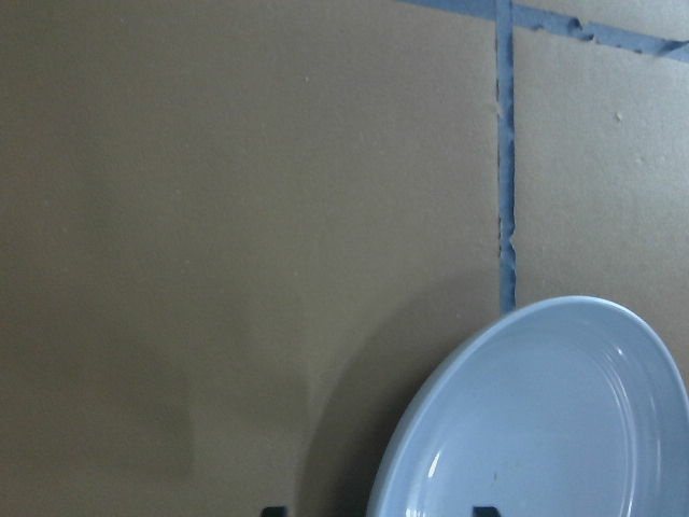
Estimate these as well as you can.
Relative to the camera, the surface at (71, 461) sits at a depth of 15.6 cm.
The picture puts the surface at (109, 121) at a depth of 15.7 cm.
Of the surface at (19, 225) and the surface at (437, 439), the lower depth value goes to the surface at (19, 225).
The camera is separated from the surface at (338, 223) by 19.4 cm.
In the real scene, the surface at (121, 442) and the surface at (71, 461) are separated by 1.5 cm, point to point.
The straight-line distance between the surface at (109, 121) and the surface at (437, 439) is 17.1 cm.
